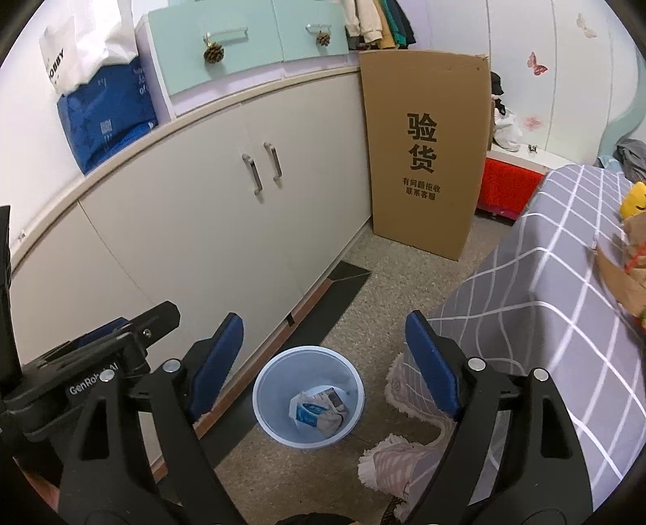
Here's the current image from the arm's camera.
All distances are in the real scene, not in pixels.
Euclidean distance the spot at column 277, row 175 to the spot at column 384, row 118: 46.7 cm
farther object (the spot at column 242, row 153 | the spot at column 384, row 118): The spot at column 384, row 118
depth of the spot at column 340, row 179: 86.2 cm
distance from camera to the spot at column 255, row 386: 49.5 cm
